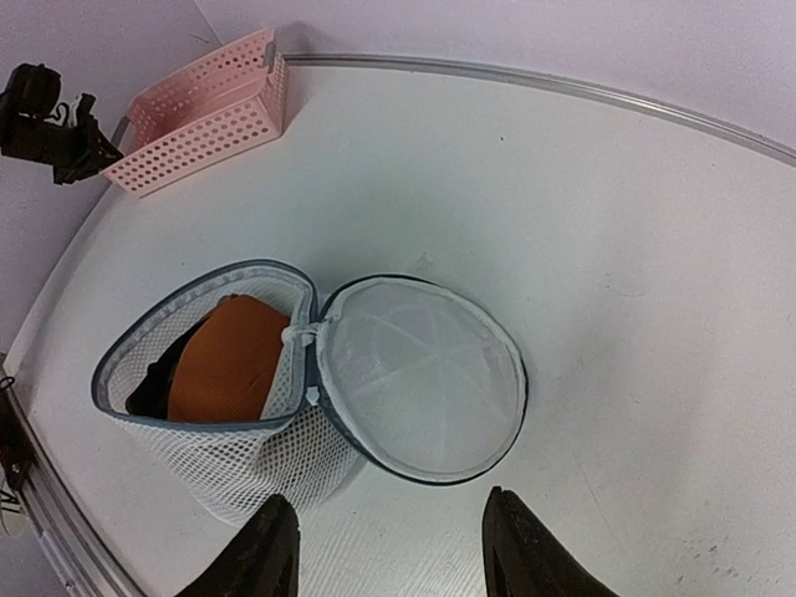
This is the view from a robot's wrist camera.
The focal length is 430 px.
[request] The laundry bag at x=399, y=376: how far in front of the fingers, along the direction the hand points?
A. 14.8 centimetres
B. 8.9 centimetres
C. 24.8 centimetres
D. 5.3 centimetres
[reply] A.
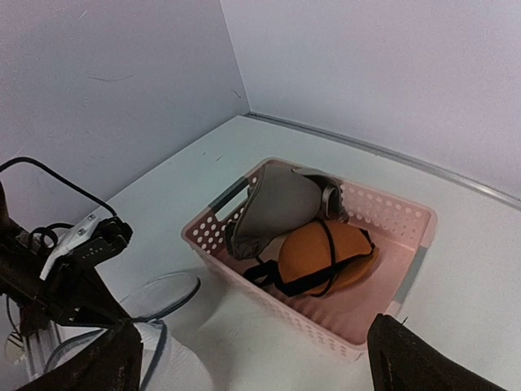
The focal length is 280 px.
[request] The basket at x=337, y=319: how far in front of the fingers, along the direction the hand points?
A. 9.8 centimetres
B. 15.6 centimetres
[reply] B.
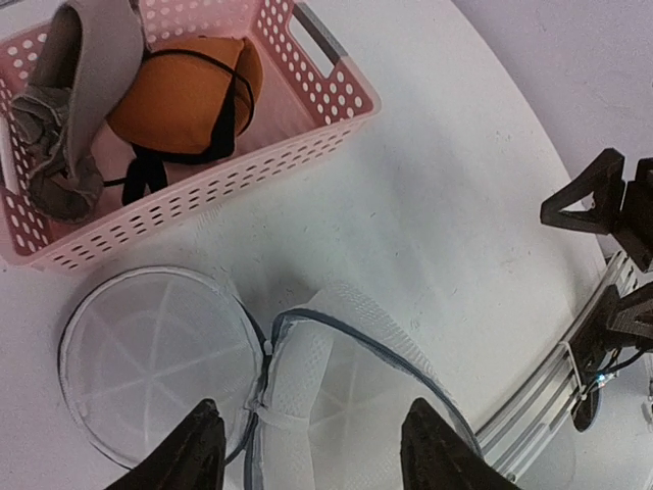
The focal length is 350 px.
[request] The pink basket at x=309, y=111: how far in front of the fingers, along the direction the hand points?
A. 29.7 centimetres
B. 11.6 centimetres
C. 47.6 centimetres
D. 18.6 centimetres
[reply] A.
